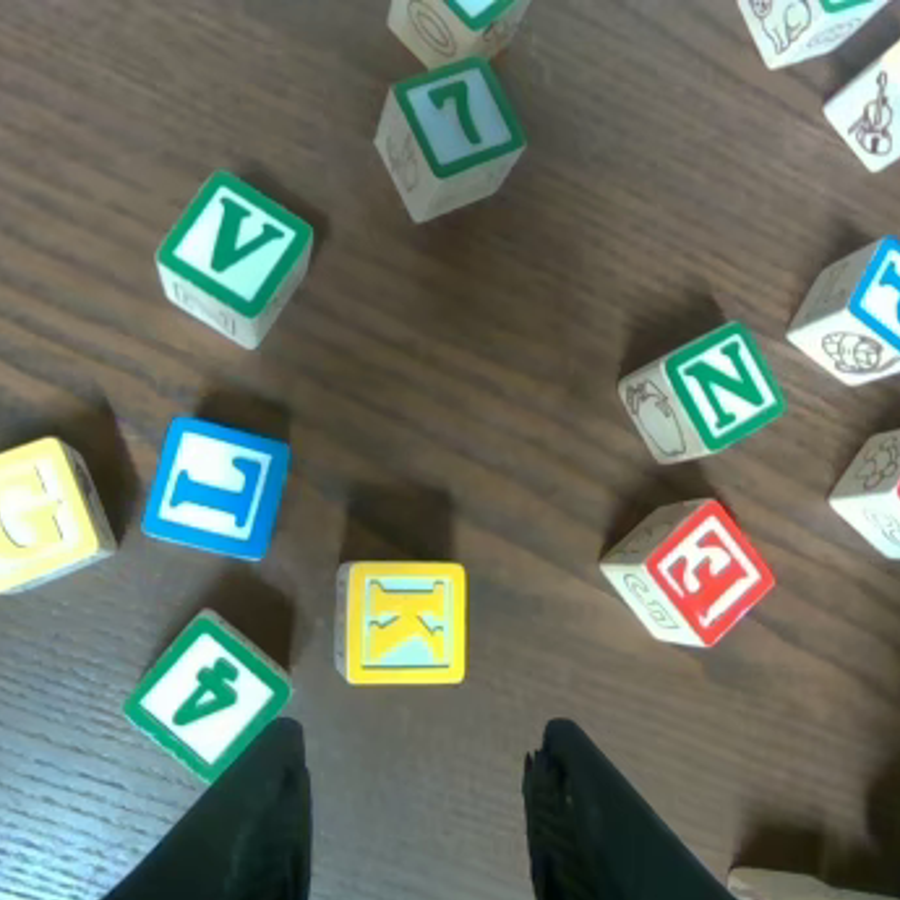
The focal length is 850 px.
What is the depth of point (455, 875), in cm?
23.8
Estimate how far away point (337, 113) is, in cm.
25.7
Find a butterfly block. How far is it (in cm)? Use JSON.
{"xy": [212, 692], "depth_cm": 20.2}
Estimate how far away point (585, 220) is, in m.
0.269
